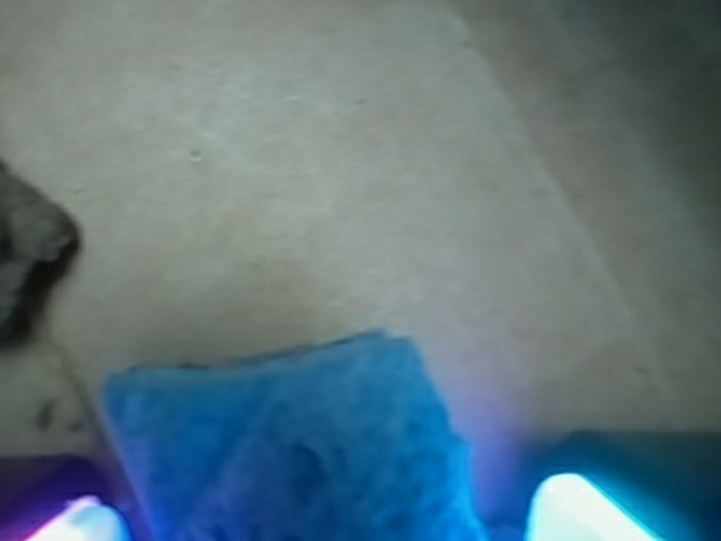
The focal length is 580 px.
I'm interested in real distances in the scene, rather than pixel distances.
How long would a straight line from the spot at column 297, row 259 to the spot at column 291, row 217 be?
Approx. 0.5 cm
Say the depth of the spot at column 603, row 226.
Approx. 7.3 cm
If I'm looking through this camera, how far away is the spot at column 277, row 170?
Approx. 6.7 cm
How far is the spot at column 513, row 235 from the spot at column 603, row 226?
Approx. 1.1 cm
what's the real distance the spot at column 20, row 37 to the spot at column 277, row 170
Approx. 3.4 cm
Estimate the distance between the camera and the spot at column 20, row 37.
Approx. 6.4 cm
What's the distance to the spot at column 702, row 85 from the camera position?
Approx. 7.0 cm
